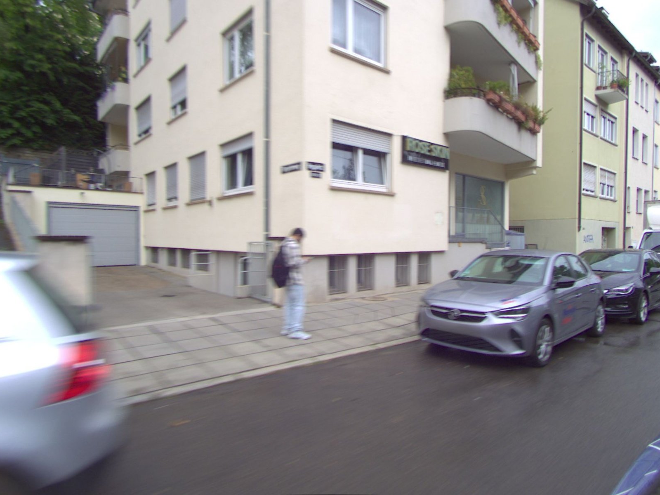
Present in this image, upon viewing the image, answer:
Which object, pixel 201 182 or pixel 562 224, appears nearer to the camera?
pixel 201 182

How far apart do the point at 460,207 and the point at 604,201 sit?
42.2ft

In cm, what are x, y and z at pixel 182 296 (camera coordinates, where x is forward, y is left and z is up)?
(1013, 363, -116)

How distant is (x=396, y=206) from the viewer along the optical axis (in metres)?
10.4

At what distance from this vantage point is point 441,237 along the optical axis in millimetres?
11653

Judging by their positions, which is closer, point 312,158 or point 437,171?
point 312,158

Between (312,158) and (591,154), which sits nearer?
(312,158)

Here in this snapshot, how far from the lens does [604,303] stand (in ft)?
23.0

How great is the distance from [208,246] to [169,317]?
5.18 meters

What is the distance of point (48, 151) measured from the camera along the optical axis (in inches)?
919

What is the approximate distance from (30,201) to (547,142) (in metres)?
21.9

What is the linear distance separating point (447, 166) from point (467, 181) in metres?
3.57

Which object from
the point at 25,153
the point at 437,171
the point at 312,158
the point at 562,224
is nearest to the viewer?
the point at 312,158

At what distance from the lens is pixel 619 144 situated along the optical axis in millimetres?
21817

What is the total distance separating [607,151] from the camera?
20604 millimetres

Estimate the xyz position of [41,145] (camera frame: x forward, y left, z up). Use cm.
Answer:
(2300, 1618, 551)

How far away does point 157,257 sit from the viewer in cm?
1654

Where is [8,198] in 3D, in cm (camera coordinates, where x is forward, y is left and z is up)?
(1399, 1095, 161)

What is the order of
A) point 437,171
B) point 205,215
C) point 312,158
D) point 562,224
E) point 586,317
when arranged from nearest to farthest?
point 586,317
point 312,158
point 437,171
point 205,215
point 562,224

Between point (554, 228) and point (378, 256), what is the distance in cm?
1304

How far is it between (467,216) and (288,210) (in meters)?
8.22

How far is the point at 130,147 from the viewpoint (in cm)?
1866

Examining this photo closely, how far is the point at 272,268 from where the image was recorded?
20.6 feet
